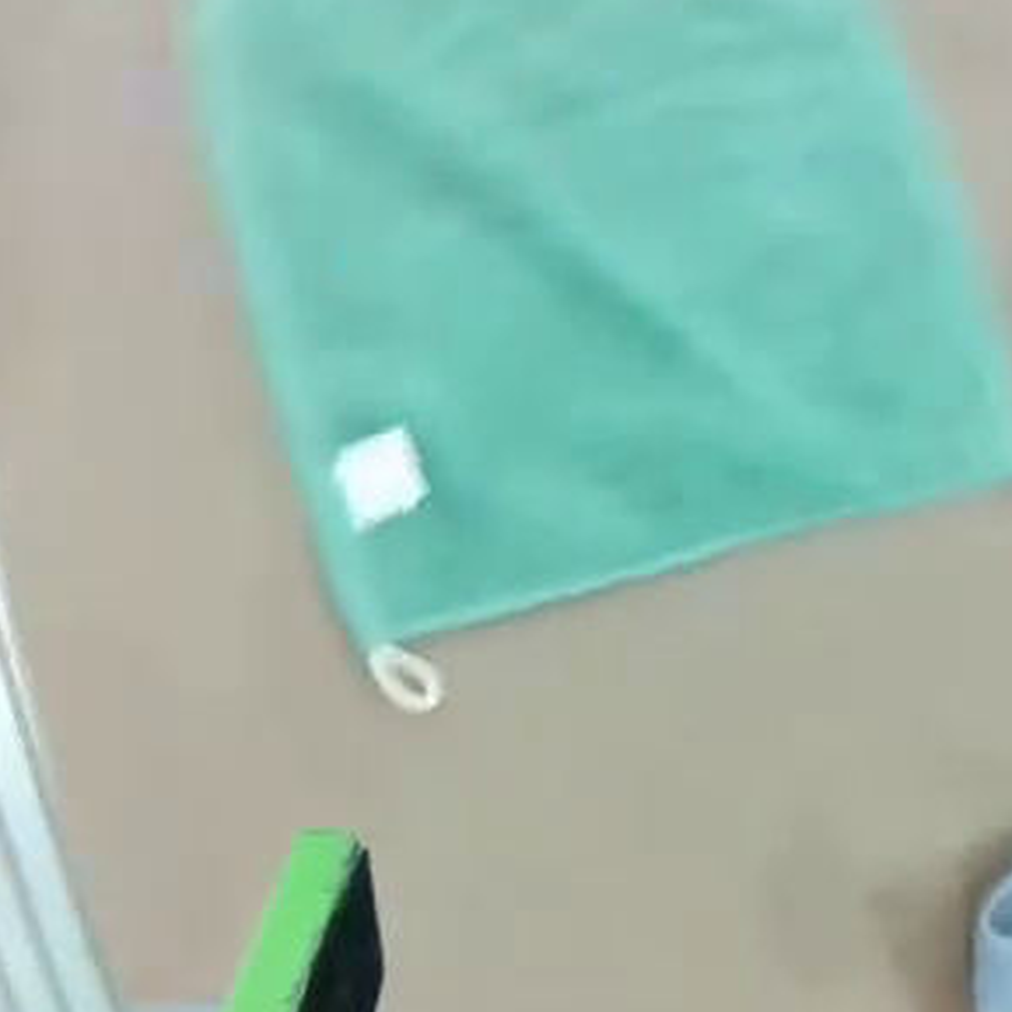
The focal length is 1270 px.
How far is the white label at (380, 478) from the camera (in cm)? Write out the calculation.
True size ~ 3.6 cm
Edges: (365, 438), (396, 516)
Size in pixels = sqrt((396 - 365)**2 + (516 - 438)**2) = 84 px
Distance = focal length * true size / size in pixels = 1270 * 3.6 / 84 = 54.4 cm
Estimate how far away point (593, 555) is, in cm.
55.2
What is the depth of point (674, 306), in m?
0.569
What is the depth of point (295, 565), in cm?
52.2
